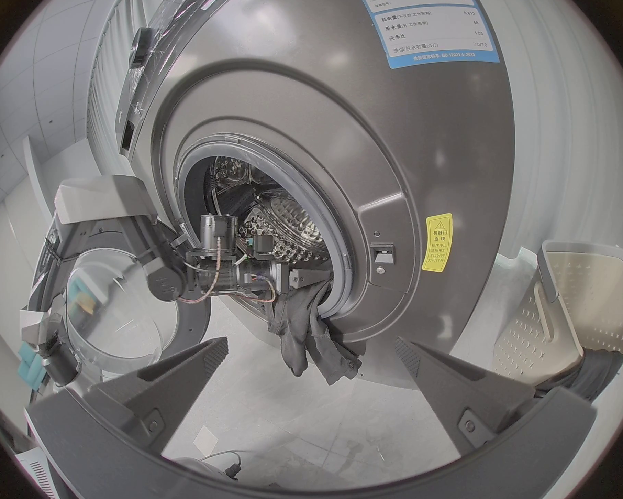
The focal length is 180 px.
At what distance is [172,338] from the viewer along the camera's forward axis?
32.1 centimetres

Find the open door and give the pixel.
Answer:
(114, 316)

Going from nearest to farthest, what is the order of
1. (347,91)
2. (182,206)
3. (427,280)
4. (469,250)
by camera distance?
(347,91) < (469,250) < (427,280) < (182,206)

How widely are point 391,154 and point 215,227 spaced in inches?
8.68

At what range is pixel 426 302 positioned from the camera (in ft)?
0.535

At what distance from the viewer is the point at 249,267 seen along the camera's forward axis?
25.6cm

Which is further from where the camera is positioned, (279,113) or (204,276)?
(204,276)

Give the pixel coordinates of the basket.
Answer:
[588,308]

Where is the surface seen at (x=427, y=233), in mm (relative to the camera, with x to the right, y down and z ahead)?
(88, -12, 122)

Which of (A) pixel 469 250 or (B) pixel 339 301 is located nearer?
(A) pixel 469 250

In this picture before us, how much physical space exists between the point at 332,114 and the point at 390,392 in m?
0.591

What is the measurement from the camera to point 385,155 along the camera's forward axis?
105mm

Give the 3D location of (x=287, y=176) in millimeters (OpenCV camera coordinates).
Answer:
(-21, -64, 149)

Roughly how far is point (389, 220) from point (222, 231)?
207 mm

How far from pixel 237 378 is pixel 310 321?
511mm

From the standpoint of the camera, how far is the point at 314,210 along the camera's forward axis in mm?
159

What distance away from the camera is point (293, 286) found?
27.4 centimetres

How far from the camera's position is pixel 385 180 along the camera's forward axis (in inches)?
4.62

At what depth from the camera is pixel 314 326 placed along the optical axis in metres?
0.281
